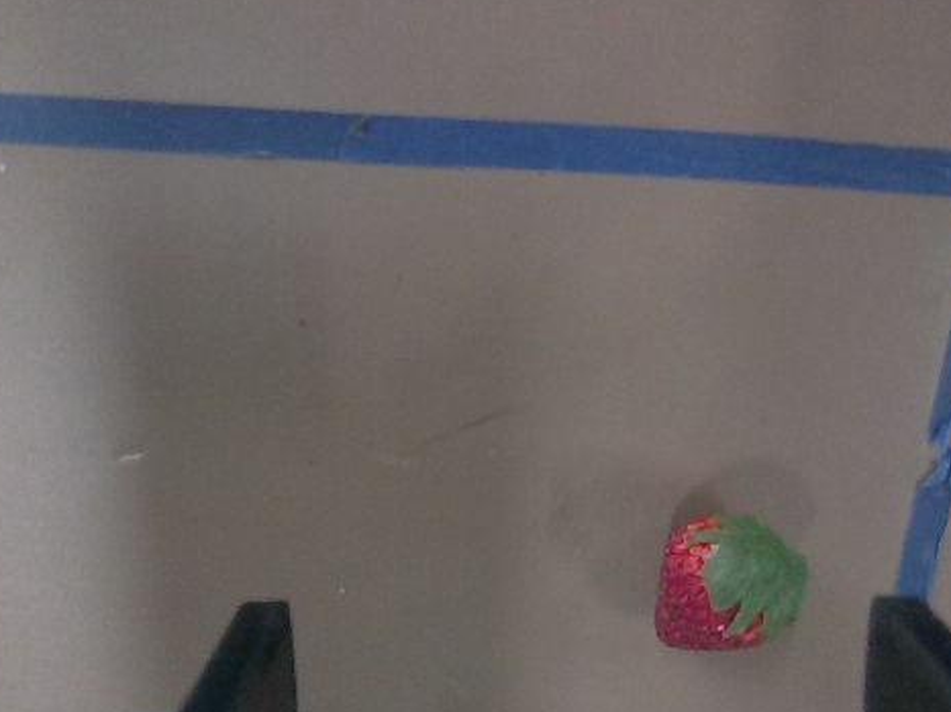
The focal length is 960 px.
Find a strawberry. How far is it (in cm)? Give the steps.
Pixel: (729, 578)
Endpoints: (660, 583), (805, 583)
Apparent size = 805 - 660 = 145 px
Real size ≈ 3.1 cm
Distance from the camera = focal length × real size / apparent size = 960 × 3.1 / 145 = 20.5 cm
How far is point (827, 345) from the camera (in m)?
0.216
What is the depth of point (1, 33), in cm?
18.7
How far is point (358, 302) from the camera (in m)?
0.207
